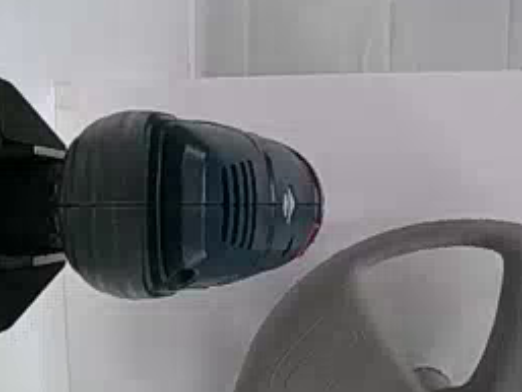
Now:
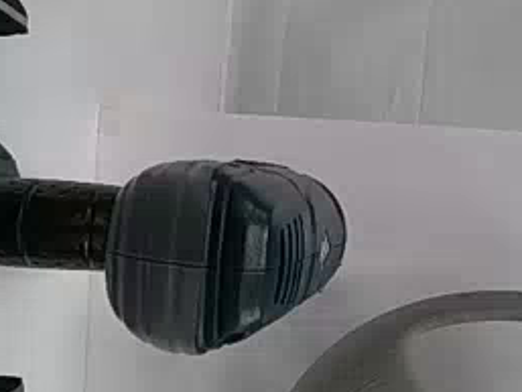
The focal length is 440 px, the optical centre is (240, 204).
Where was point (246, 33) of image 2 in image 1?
[210, 0]
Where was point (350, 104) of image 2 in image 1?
[319, 64]
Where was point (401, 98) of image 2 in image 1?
[369, 53]
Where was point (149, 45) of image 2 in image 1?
[102, 18]
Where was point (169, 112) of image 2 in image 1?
[122, 81]
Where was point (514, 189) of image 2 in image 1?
[459, 127]
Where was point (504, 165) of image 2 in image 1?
[448, 104]
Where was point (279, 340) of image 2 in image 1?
[249, 291]
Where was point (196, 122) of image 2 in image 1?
[149, 89]
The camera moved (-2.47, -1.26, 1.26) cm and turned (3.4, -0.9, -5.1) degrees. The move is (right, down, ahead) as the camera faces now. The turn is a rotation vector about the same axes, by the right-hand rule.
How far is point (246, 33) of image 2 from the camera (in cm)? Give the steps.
In image 1: (210, 0)
Lens distortion: small
Without the rotation = (210, 0) rotated by (-3.4, 0.9, 5.1) degrees = (234, 30)
Shift in x = 234 − 246 = -12 px
Pixels from centre = 234 − 240 = -6 px
Depth = (focal length × move right − pixels from centre × move ahead) ÷ shift = (440 × (-2.47) − (-6) × 1.26) ÷ (-12) = (-1086.8 − (-7.56)) ÷ (-12) = -1079.24 ÷ (-12) = 89.9 cm
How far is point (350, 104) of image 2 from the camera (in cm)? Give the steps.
In image 1: (319, 64)
Lens distortion: small
Without the rotation = (319, 64) rotated by (-3.4, 0.9, 5.1) degrees = (336, 100)
Shift in x = 336 − 350 = -14 px
Pixels from centre = 336 − 240 = 96 px
Depth = (focal length × move right − pixels from centre × move ahead) ÷ shift = (440 × (-2.47) − 96 × 1.26) ÷ (-14) = (-1086.8 − 120.96) ÷ (-14) = -1207.76 ÷ (-14) = 86.3 cm
